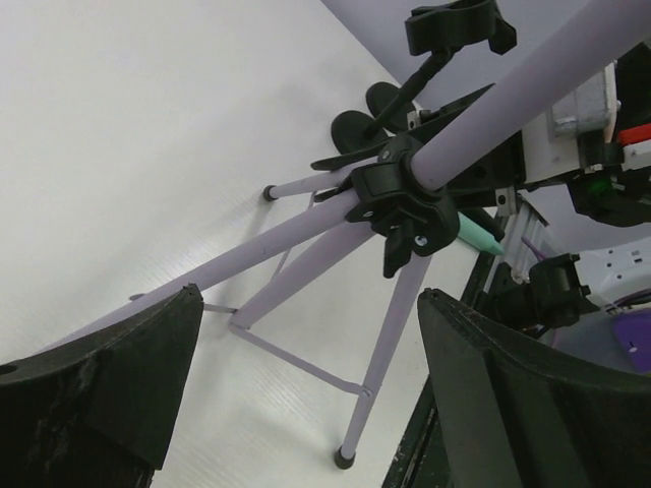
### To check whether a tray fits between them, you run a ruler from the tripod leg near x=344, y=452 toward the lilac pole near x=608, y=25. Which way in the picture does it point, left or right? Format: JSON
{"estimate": "right"}

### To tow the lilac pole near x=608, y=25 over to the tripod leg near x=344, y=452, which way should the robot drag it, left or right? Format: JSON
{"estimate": "left"}

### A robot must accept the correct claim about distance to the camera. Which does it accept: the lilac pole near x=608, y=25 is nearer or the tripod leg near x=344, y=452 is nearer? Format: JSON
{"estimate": "the lilac pole is nearer"}

